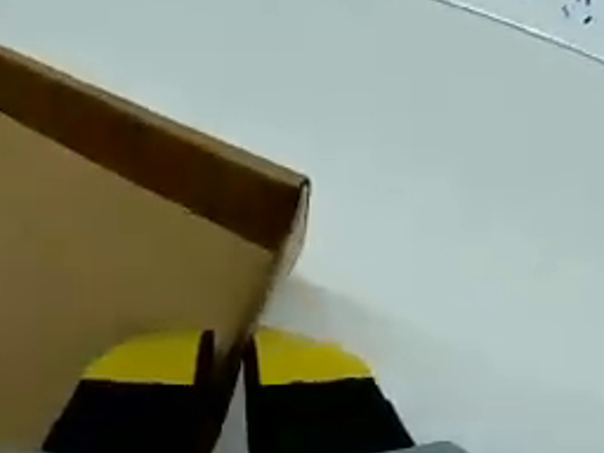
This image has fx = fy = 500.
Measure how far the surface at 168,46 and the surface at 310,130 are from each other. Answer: 9.2 cm
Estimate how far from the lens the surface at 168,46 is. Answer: 24.5 cm
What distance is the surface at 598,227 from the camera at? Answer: 20.2 cm
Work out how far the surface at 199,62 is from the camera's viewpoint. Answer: 24.0 cm
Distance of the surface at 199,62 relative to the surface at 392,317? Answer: 15.6 cm
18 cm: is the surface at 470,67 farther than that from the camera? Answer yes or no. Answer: Yes
